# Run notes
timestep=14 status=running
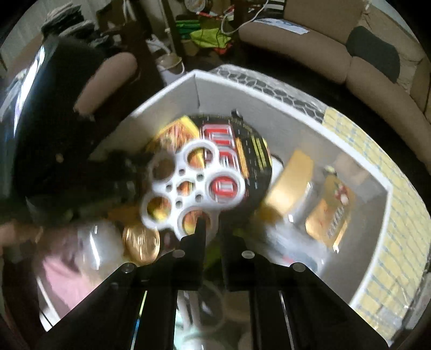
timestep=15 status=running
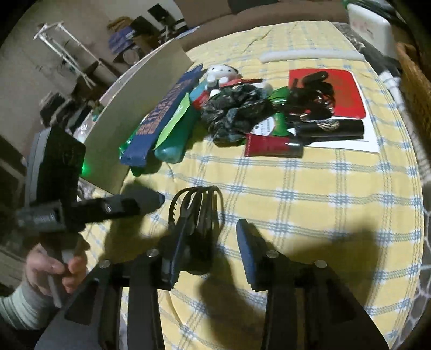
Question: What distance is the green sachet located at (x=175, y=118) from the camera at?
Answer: 19 cm

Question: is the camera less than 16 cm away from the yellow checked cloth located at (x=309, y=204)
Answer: yes

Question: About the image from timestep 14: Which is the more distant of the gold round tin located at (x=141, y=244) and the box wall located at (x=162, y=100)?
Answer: the box wall

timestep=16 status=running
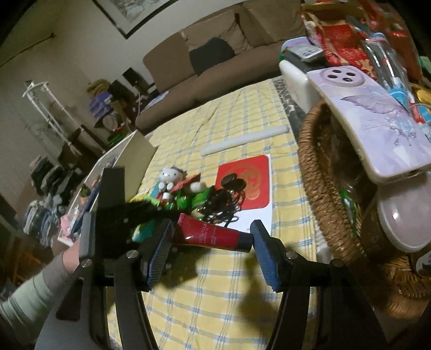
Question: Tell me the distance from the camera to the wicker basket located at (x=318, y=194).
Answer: 12 cm

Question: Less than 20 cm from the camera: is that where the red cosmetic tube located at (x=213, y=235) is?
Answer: yes

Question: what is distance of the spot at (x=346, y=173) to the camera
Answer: 15 cm

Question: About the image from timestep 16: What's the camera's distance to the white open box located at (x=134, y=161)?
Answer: 45 cm

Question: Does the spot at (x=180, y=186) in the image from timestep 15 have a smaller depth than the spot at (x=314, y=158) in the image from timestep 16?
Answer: no

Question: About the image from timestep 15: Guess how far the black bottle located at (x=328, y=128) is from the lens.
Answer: 11 cm

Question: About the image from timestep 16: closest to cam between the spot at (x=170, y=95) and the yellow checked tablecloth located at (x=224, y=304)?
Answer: the yellow checked tablecloth located at (x=224, y=304)

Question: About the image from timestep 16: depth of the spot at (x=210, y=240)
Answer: 11 cm

